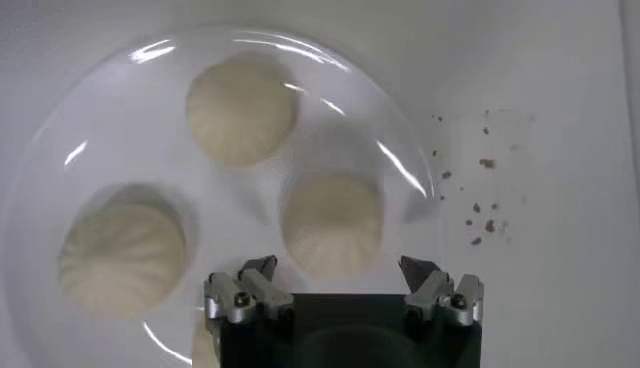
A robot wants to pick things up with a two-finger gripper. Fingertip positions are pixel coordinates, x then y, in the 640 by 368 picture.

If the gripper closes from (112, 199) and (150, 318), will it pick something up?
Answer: Yes

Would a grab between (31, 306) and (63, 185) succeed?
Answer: No

